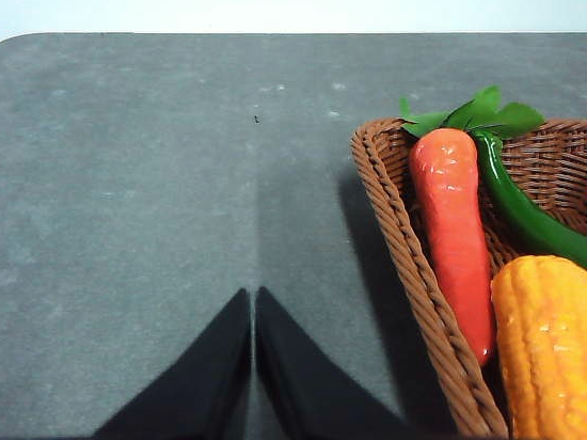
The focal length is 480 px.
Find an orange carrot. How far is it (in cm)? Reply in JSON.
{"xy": [443, 159], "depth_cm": 28.6}
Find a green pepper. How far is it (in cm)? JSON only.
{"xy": [545, 236], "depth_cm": 28.0}
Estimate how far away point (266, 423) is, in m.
0.224
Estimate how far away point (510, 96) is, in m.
0.534
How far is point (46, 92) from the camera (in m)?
0.531
